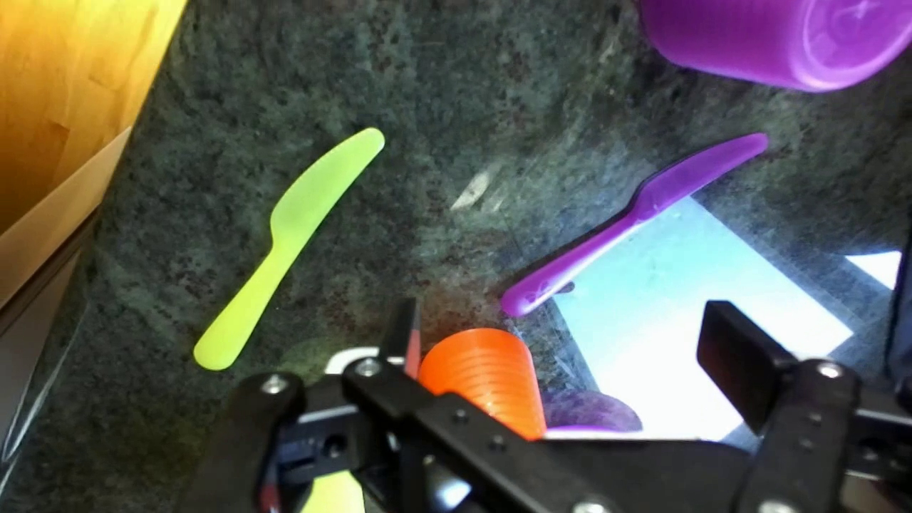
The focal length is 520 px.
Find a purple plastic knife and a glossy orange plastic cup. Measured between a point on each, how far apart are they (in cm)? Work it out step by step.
Purple plastic knife: at (672, 184), depth ≈ 29.2 cm
Glossy orange plastic cup: at (476, 365), depth ≈ 30.8 cm
Gap across the image ≈ 15.1 cm
Depth gap = 30.8 - 29.2 = 1.6 cm
Straight-line distance = sqrt(gap across the image^2 + depth gap^2) = sqrt(15.1^2 + 1.6^2) = 15.2 cm
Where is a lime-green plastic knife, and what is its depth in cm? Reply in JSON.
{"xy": [308, 200], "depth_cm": 26.4}
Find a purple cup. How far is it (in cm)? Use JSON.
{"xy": [809, 45], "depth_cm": 17.3}
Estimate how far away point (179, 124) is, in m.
0.237
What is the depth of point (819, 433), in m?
0.087
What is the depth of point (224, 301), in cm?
29.1
